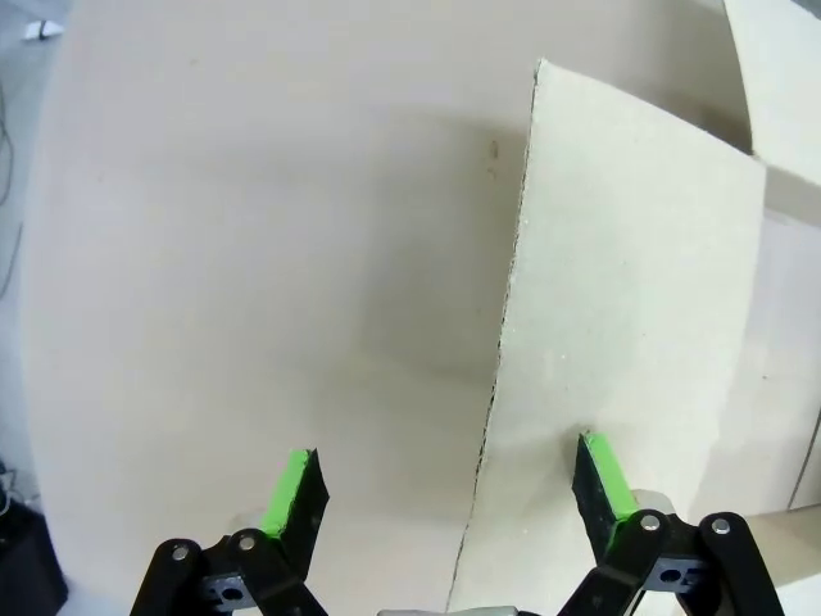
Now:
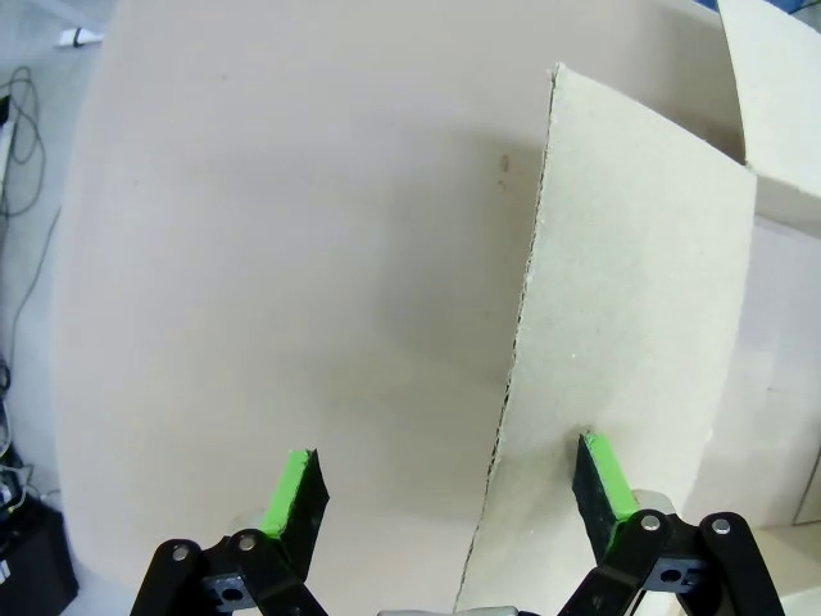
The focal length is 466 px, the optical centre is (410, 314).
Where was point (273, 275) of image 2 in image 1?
[251, 275]
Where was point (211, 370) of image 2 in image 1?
[188, 378]
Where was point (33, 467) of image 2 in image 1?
[16, 472]
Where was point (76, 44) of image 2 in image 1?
[41, 36]
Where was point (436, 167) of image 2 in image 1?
[423, 156]
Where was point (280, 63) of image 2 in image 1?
[252, 47]
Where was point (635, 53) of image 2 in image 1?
[630, 34]
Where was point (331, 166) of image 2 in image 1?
[309, 156]
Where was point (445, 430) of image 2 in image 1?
[438, 432]
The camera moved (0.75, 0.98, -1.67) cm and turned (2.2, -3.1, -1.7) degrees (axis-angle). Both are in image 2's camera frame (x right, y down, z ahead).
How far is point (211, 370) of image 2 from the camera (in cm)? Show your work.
Match in image 1: (188, 378)
Lens distortion: too large to triangulate
Depth by eye ≈ 29.7 cm
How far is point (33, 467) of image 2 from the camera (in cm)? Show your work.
Match in image 1: (16, 472)
Lens distortion: too large to triangulate
Depth by eye ≈ 112.3 cm
